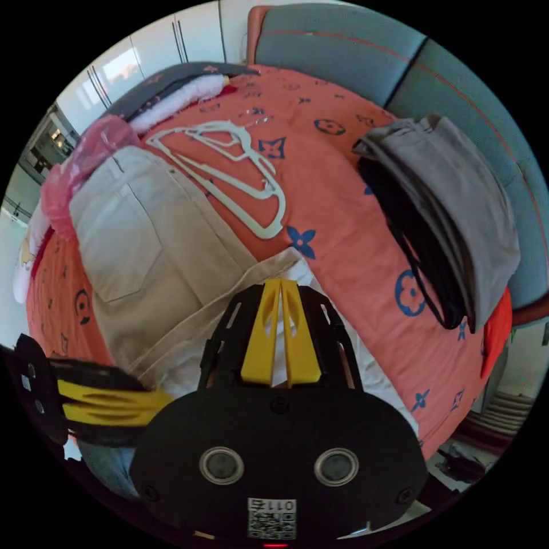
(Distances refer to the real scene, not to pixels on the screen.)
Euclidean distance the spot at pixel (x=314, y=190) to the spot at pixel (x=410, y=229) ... 0.15m
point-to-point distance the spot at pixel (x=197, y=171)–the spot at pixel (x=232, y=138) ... 0.10m
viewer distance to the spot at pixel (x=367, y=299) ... 0.18m
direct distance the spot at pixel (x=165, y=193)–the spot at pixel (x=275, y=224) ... 0.15m
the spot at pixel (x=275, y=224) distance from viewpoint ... 0.19m
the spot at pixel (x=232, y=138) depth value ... 0.22m
